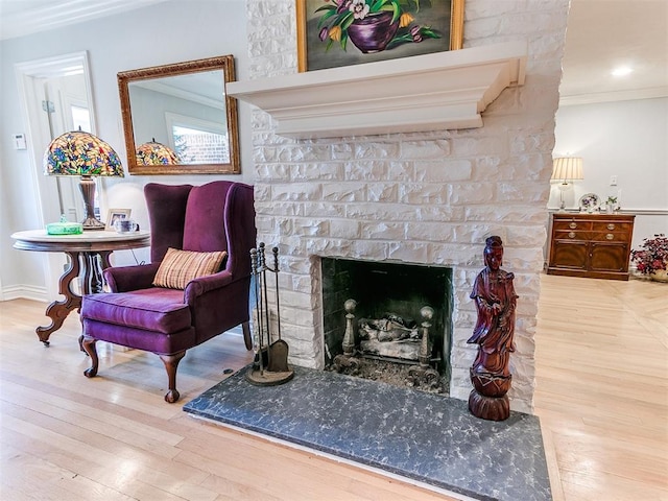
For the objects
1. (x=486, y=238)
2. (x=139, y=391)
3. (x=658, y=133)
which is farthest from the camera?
(x=658, y=133)

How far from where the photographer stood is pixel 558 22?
1376mm

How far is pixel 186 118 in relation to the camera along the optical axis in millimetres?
2586

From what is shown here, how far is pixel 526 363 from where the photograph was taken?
5.22 ft

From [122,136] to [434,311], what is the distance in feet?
8.71

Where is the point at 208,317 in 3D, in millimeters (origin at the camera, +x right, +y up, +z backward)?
(-681, -365, -1981)

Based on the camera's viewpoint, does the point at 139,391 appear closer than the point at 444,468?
No

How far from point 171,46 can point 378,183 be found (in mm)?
1915

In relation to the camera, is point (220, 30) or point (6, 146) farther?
point (6, 146)

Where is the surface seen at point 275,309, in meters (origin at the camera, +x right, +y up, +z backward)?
(-0.33, -0.33, -2.07)

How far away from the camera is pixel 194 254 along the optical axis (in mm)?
2314

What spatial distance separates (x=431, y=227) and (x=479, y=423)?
33.9 inches

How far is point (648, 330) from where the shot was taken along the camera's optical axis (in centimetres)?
279

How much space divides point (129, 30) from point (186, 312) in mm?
2214

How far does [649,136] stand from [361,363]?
186 inches

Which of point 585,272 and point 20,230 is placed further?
point 585,272

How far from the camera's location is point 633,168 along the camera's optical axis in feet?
14.7

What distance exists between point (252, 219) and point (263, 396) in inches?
39.9

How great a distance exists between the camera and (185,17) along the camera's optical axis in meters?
2.46

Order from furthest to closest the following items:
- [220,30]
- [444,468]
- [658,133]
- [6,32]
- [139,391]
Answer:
[658,133]
[6,32]
[220,30]
[139,391]
[444,468]

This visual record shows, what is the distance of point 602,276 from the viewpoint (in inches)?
174

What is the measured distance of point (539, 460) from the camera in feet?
4.39

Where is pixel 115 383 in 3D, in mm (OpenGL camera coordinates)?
(-1218, -741, -2037)
